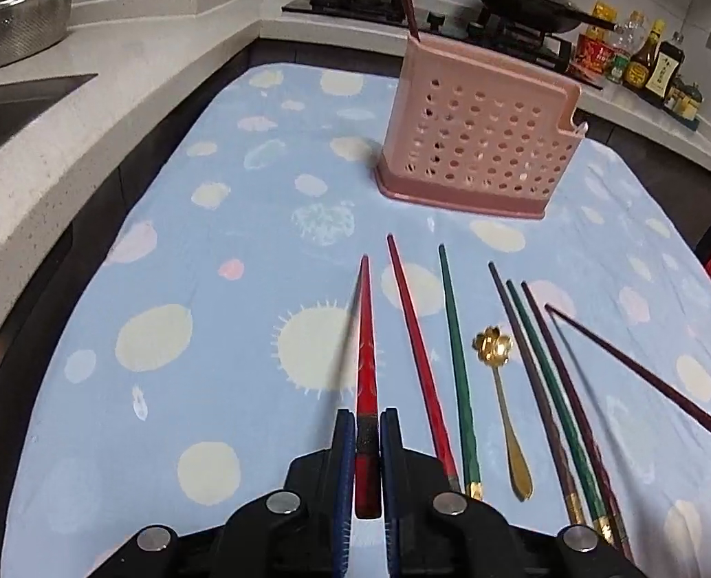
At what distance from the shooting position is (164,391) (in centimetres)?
21.6

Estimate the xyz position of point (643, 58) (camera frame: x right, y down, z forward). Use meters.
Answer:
(0.898, -0.743, 0.956)

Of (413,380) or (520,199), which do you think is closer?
(413,380)

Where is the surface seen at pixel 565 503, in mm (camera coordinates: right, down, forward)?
(124, 126, 205)

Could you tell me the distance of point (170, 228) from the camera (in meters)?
0.30

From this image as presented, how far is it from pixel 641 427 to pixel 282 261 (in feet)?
0.97

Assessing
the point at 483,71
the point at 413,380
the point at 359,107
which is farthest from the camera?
the point at 359,107

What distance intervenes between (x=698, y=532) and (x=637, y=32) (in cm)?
147.6

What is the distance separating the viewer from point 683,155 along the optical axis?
78.9 centimetres

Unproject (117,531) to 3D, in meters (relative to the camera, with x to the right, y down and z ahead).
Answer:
(-0.118, 0.116, 0.157)

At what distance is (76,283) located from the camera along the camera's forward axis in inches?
10.63

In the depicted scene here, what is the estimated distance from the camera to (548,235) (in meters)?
0.39

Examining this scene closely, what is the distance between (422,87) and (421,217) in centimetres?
11.6

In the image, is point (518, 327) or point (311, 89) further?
point (311, 89)

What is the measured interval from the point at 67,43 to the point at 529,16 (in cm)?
101.3

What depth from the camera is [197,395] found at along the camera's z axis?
0.22 m

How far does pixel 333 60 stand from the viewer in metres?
0.75

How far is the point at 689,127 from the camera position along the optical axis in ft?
3.11

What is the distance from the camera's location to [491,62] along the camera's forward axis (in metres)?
0.34

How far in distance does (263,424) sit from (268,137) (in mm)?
318

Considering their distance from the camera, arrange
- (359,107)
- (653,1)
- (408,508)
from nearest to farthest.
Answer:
(408,508)
(359,107)
(653,1)

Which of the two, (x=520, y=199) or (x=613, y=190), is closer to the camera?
(x=520, y=199)

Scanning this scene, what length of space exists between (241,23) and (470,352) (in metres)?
0.68
